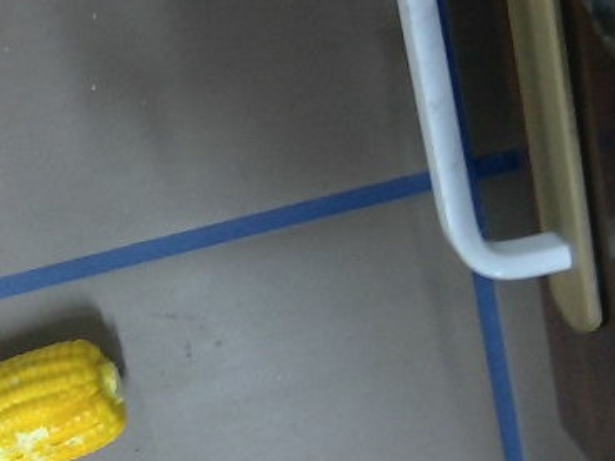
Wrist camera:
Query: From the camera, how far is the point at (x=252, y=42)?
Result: 0.336 metres
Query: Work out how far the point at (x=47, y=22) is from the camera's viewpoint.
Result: 0.320 metres
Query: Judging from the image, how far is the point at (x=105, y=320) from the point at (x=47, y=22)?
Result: 0.136 metres
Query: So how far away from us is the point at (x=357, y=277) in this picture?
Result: 0.372 metres
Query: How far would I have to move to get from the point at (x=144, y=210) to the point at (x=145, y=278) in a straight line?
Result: 0.033 metres
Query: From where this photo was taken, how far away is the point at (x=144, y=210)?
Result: 0.347 metres
